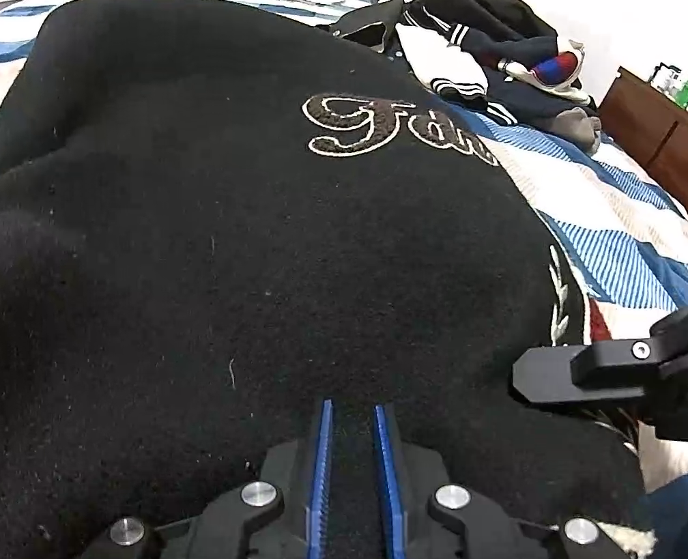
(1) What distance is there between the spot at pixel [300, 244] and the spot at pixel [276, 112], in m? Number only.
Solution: 0.084
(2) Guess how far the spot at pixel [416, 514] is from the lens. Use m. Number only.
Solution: 0.073
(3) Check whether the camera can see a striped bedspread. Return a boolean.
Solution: True
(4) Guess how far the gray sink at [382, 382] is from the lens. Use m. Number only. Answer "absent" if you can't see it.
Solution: absent
